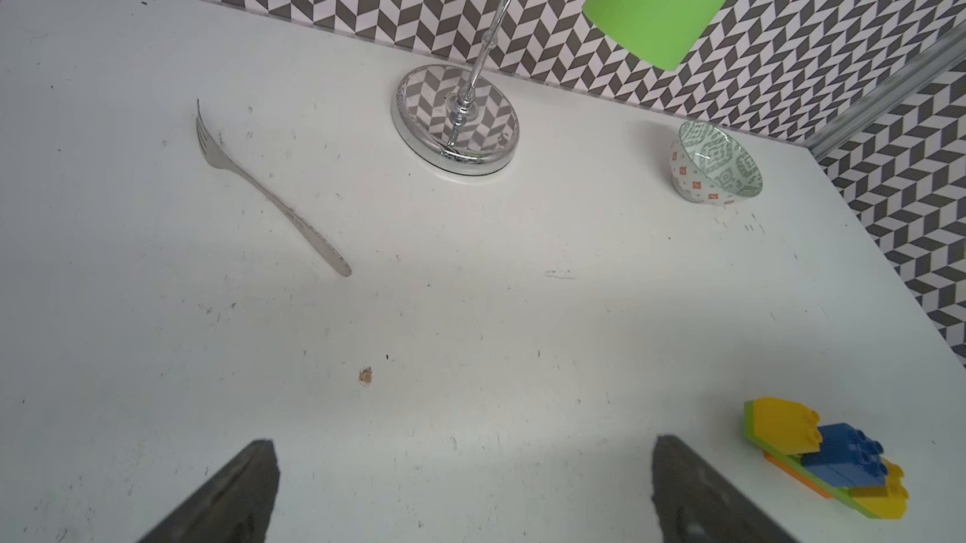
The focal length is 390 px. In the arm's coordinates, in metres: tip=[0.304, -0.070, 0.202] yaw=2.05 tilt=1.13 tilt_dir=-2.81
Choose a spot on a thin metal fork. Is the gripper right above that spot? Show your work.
Thin metal fork: pixel (271, 196)
Spot straight below the gripper: (351, 494)
Gap right in the picture ≈ -0.090 m
Gap up in the picture ≈ 0.187 m
Picture right, in the arm's axes = (cos(yaw), sin(yaw)) = (cos(2.05), sin(2.05)) = (-0.461, 0.887)
Picture up, in the arm's axes = (-sin(yaw), cos(yaw)) = (-0.887, -0.461)
Move = gap right × picture right + gap up × picture up = -0.090 × (-0.461, 0.887) + 0.187 × (-0.887, -0.461) = (-0.124, -0.166) m
Target = tip + move = (0.304, -0.070) + (-0.124, -0.166) = (0.180, -0.236) m
Length of the move = √((-0.124)² + (-0.166)²) = 0.207 m
Lined up (within 0.02 m)? 0.207 ≥ 0.02, so no
